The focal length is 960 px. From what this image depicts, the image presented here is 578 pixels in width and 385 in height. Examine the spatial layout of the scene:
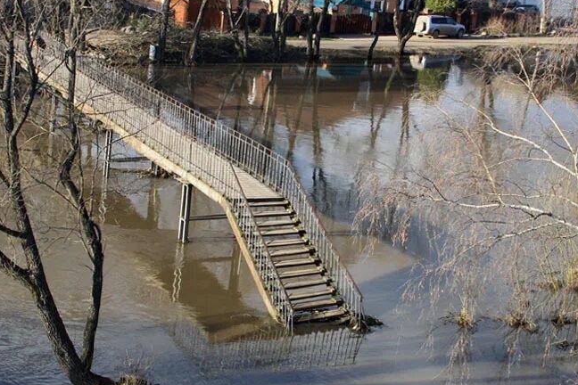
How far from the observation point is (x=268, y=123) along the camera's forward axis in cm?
3534

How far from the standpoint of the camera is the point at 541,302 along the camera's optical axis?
64.8 ft

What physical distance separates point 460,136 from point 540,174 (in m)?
8.52

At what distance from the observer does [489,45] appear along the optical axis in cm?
5362

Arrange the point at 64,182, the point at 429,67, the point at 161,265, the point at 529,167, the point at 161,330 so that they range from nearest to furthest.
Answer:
1. the point at 64,182
2. the point at 161,330
3. the point at 161,265
4. the point at 529,167
5. the point at 429,67

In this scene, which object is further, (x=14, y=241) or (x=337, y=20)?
(x=337, y=20)

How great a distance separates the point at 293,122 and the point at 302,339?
1900 cm

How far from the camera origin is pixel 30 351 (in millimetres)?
16751

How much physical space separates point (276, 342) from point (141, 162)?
1235 centimetres

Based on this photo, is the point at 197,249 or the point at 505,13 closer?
the point at 197,249

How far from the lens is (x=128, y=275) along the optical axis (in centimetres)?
2054

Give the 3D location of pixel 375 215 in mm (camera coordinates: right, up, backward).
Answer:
(1657, -433, -18315)

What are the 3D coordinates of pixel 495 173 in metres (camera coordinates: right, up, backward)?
(4.50, 0.42, -20.76)

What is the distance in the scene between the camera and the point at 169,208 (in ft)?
82.2

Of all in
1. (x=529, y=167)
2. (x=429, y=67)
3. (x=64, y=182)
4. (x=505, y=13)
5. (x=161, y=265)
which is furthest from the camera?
(x=505, y=13)

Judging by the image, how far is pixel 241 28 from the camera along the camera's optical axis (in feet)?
166

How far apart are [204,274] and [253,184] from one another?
7.25ft

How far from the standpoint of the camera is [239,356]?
17.0 meters

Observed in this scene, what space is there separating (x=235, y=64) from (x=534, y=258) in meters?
28.8

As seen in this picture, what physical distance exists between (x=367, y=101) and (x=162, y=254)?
2059 centimetres

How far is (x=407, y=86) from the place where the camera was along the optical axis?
44.9m

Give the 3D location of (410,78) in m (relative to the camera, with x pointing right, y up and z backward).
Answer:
(5.97, 5.58, -47.00)
